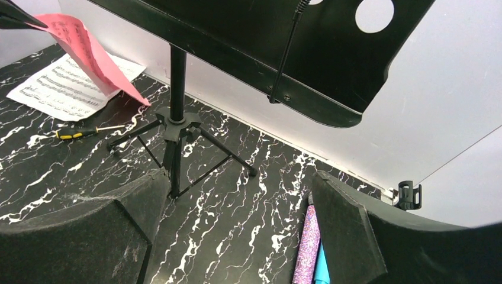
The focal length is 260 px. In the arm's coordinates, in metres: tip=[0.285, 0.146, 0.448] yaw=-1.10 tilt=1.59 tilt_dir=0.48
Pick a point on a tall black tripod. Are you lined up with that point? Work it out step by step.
Tall black tripod: at (182, 123)
Going straight down, the gripper lands: below the image
Offset right in the image ≈ -0.059 m
Offset up in the image ≈ 0.192 m
Image right, in the arm's axes = (cos(yaw), sin(yaw)) = (cos(-1.10), sin(-1.10)) = (0.454, -0.891)
Image up, in the arm's axes = (-sin(yaw), cos(yaw)) = (0.891, 0.454)
Move = offset right × image right + offset up × image up = -0.059 × (0.454, -0.891) + 0.192 × (0.891, 0.454) = (0.144, 0.140) m
Goal = tip + move = (0.285, 0.146) + (0.144, 0.140) = (0.429, 0.286) m
Length of the move = √(0.144² + 0.140²) = 0.201 m
Lined up (within 0.02 m)? 0.201 ≥ 0.02, so no
